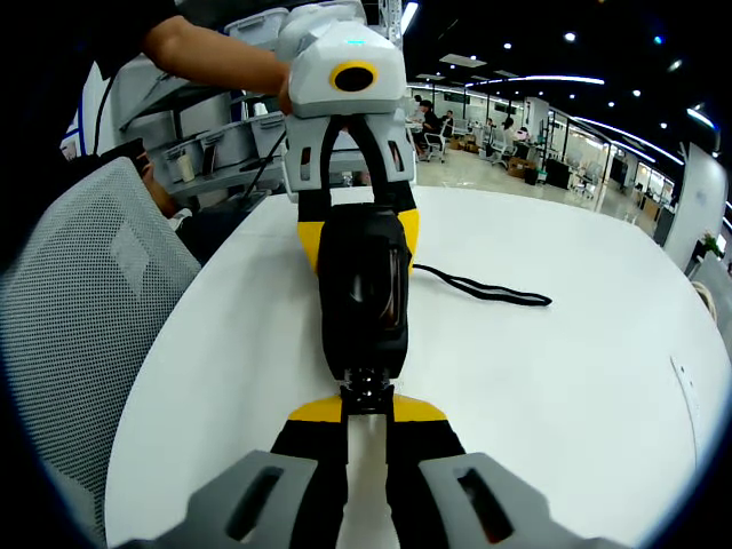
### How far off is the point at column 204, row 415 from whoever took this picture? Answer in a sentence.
The distance from the camera to the point at column 204, row 415 is 11.7 cm.

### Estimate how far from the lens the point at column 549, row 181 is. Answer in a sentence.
The camera's distance to the point at column 549, row 181 comes out to 341.5 cm.

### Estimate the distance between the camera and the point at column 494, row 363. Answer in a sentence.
The picture puts the point at column 494, row 363 at a depth of 14.9 cm.

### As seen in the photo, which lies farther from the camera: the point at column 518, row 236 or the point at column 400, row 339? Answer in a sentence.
Checking the point at column 518, row 236 against the point at column 400, row 339, the farther from the camera turns out to be the point at column 518, row 236.

